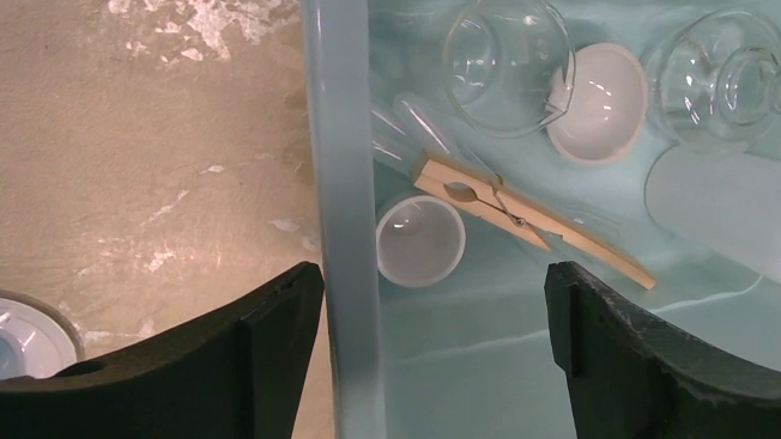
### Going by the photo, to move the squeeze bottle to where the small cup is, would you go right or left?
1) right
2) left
2) left

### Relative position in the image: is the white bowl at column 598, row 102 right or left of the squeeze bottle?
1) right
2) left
2) left

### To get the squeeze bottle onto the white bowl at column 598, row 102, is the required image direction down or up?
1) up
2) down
1) up

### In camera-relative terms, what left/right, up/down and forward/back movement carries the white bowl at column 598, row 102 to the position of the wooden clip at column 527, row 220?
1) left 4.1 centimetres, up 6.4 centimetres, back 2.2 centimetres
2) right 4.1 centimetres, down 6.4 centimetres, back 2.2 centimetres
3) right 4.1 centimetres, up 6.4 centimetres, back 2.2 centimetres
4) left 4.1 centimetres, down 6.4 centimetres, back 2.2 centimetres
4) left 4.1 centimetres, down 6.4 centimetres, back 2.2 centimetres

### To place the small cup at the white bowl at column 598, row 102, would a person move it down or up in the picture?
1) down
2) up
2) up

